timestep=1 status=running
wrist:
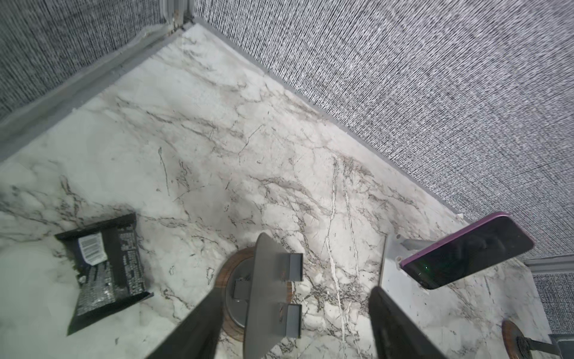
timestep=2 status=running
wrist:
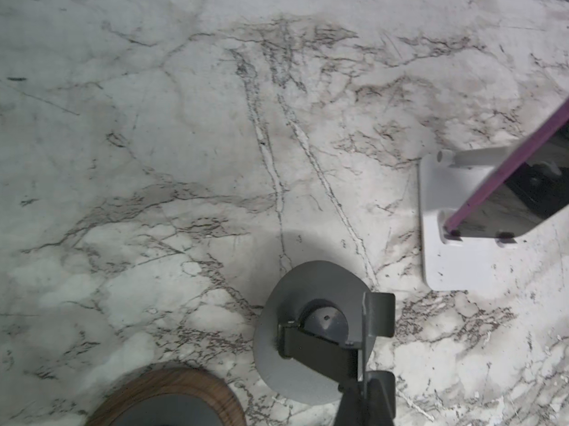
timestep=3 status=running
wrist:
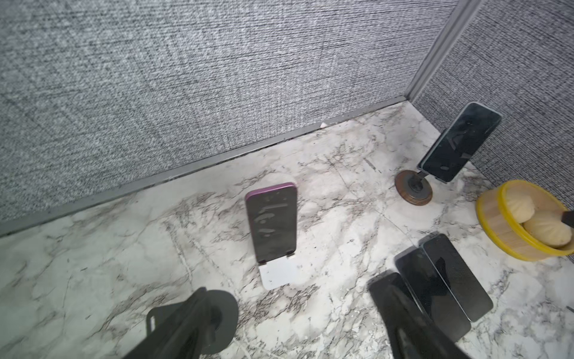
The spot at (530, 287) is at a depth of 0.42m.
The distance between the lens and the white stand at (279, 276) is 0.36m.
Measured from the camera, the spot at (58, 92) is 0.28m away.
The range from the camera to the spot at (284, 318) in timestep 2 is 0.20m.
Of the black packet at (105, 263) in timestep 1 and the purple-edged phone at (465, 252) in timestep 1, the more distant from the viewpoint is the purple-edged phone.
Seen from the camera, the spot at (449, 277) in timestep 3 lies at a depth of 0.40m.
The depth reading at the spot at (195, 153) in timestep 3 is 0.48m.
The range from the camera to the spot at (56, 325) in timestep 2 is 0.22m.
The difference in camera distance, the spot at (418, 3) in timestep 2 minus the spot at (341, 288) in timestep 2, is 0.07m.
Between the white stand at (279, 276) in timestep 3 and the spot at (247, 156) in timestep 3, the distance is 0.26m.
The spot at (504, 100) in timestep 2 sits 0.27m from the camera.
